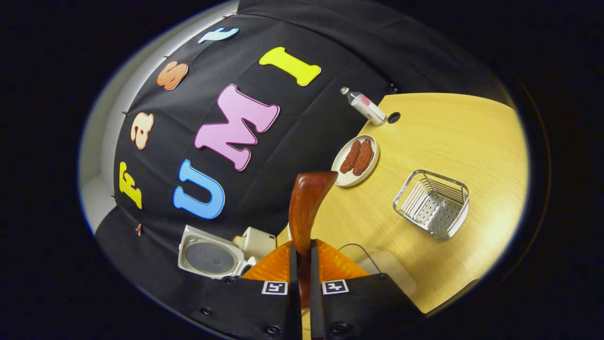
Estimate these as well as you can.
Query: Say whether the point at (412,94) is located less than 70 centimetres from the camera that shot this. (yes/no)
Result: Yes.
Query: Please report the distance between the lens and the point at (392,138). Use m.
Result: 0.375 metres.
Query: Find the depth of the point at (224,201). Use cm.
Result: 68.7 centimetres.
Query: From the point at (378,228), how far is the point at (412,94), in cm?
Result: 48.8 centimetres.
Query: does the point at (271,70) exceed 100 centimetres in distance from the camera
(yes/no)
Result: No.
